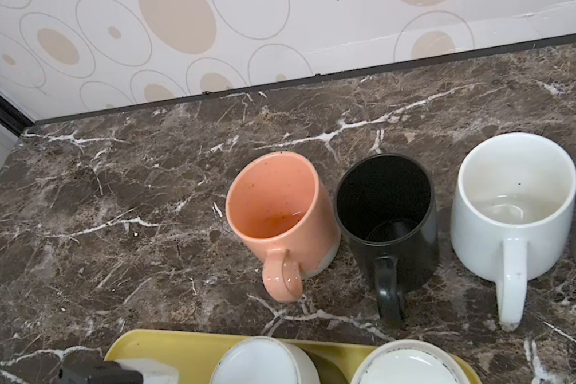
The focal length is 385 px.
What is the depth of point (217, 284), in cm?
43.1
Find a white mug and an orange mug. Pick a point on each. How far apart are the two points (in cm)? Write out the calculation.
White mug: at (516, 199), depth ≈ 35.6 cm
Orange mug: at (281, 206), depth ≈ 40.1 cm
Offset in the image plane ≈ 22.3 cm
Depth offset = 40.1 - 35.6 = 4.5 cm
Distance = √(offset in the image plane² + depth offset²) = √(22.3² + 4.5²) = 22.7 cm
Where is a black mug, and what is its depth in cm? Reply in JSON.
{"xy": [386, 206], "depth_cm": 36.6}
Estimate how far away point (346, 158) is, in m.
0.46
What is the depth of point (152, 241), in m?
0.49
